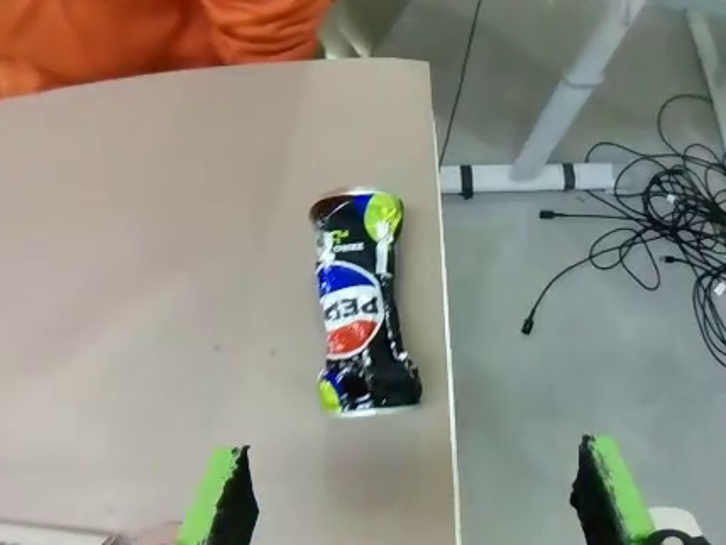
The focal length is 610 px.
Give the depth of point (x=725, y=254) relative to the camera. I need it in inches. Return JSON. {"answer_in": 47.7}
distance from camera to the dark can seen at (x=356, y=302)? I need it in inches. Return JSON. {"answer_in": 11.3}
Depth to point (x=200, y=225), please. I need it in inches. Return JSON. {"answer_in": 13.7}
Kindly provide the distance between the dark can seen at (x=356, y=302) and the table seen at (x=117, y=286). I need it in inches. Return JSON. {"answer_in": 6.0}
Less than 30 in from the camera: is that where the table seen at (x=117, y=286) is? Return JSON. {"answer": true}
